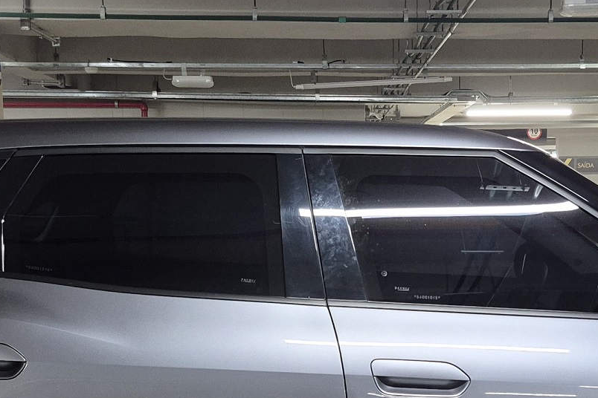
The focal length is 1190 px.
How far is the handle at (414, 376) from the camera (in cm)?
288.7
